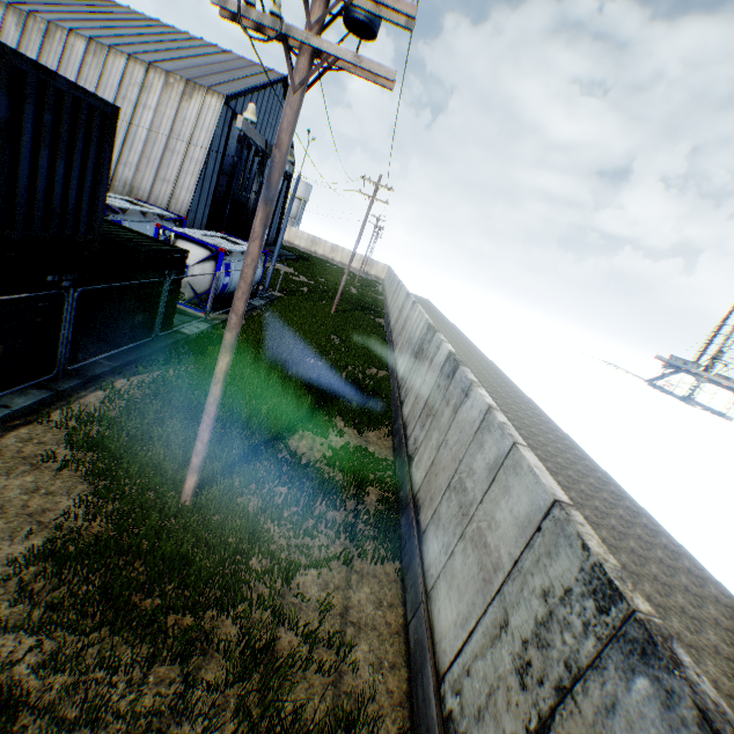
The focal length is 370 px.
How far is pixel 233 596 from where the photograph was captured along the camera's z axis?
547 centimetres

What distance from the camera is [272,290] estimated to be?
27736 millimetres

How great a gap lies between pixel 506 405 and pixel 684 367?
8181 cm

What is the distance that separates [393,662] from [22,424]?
7.99 meters

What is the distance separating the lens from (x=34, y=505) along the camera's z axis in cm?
577

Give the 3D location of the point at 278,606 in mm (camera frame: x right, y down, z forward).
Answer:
(-1372, 3713, 5739)

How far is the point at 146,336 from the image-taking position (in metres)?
11.9

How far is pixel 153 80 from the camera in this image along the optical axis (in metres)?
26.9

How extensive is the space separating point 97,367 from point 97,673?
24.5 ft

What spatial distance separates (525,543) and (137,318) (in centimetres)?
1166

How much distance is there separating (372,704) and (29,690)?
388cm

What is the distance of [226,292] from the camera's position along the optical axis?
1806 cm

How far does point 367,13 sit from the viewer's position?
4633 mm

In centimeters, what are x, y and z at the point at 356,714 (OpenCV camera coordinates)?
(-14, 451, 480)

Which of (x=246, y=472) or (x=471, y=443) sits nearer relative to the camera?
(x=471, y=443)

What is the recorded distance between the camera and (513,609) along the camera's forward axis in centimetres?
385

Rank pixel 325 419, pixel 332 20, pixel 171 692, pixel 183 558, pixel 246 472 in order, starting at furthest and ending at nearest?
pixel 325 419, pixel 246 472, pixel 183 558, pixel 332 20, pixel 171 692

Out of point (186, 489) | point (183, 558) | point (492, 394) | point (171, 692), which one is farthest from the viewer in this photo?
point (492, 394)

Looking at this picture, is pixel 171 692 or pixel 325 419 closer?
pixel 171 692

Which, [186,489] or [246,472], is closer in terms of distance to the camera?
[186,489]

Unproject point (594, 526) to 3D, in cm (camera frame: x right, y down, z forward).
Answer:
(742, 520, 1209)

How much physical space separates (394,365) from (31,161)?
14.0 metres

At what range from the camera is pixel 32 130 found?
20.1ft
